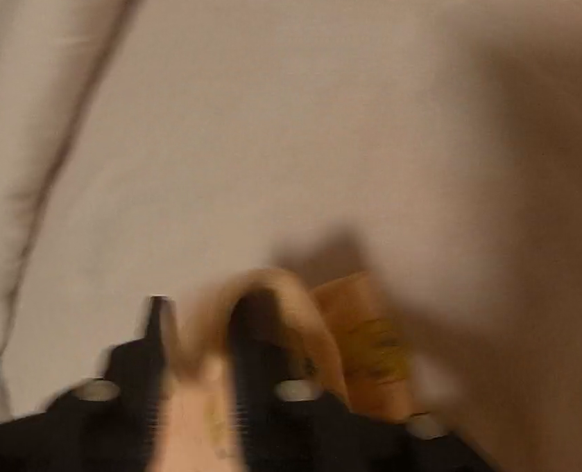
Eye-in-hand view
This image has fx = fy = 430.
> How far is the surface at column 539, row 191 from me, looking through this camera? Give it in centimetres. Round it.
8cm.
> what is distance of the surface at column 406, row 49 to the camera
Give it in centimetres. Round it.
Depth: 11cm.
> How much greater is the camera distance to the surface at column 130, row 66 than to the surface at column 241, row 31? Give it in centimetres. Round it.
About 8cm.
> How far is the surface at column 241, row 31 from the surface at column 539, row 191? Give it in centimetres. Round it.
13cm or so.
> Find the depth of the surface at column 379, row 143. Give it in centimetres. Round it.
Maybe 12cm.
